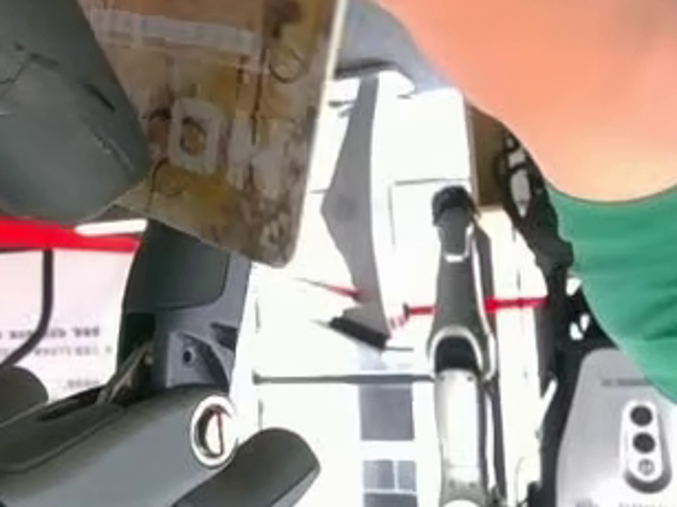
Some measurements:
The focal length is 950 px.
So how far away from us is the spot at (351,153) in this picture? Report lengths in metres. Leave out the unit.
3.47
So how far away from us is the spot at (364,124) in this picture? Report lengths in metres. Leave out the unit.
3.47
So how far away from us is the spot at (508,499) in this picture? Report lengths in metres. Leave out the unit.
1.76
